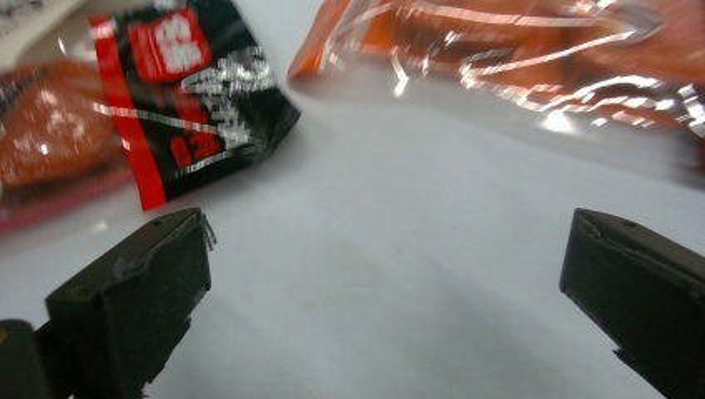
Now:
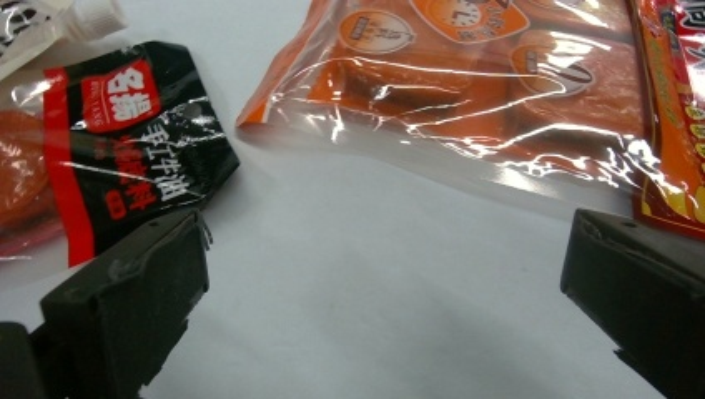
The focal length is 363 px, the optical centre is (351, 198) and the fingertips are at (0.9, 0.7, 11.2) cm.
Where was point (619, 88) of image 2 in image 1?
[688, 33]
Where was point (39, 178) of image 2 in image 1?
[103, 126]
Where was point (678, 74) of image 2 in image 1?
out of view
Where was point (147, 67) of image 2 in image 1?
[192, 14]
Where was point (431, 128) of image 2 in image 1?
[488, 78]
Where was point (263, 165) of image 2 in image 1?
[320, 116]
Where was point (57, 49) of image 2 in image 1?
out of view
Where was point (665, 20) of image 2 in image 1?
out of view
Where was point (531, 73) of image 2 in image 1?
[592, 19]
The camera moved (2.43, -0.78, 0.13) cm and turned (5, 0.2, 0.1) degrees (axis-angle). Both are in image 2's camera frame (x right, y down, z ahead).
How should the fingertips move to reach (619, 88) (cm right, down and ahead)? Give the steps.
Same point in image 1: (688, 33)
Lens distortion: small
With the camera's turn undone = (688, 33) rotated by (-5, -0.2, -0.1) degrees = (674, 70)
Shift in x = 674 − 619 = 55 px
Pixels from centre = 674 − 351 = 323 px
Depth = (focal length × move right − pixels from centre × move ahead) ÷ shift = (363 × 2.43 − 323 × 0.13) ÷ 55 = (882.09 − 41.99) ÷ 55 = 840.1 ÷ 55 = 15.3 cm
Right of the camera = (x − centre x) × depth ÷ focal length = (619 − 351) × 15.3 ÷ 363 = 11.3 cm
Down from the camera = (y − centre y) × depth ÷ focal length = (88 − 198) × 15.3 ÷ 363 = -4.6 cm
From the fingertips = (right, down, depth) − fingertips = (11.3, -4.6, 15.3) − (0.9, 0.7, 11.2) = (10.4, -5.3, 4.1) cm
Would the fingertips close on that exact spot? no
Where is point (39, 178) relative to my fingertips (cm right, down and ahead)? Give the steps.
Same point in image 1: (103, 126)
Lens distortion: small
With the camera's turn undone = (103, 126) rotated by (-5, -0.2, -0.1) degrees = (104, 159)
Shift in x = 104 − 39 = 65 px
Pixels from centre = 104 − 351 = -247 px
Depth = (focal length × move right − pixels from centre × move ahead) ÷ shift = (363 × 2.43 − (-247) × 0.13) ÷ 65 = (882.09 − (-32.11)) ÷ 65 = 914.2 ÷ 65 = 14.1 cm
Right of the camera ≈ -12.3 cm
Down from the camera ≈ -0.8 cm
From the fingertips = (right, down, depth) − fingertips = (-12.3, -0.8, 14.1) − (0.9, 0.7, 11.2) = (-13.2, -1.5, 2.9) cm
Would the fingertips close on that exact spot? no
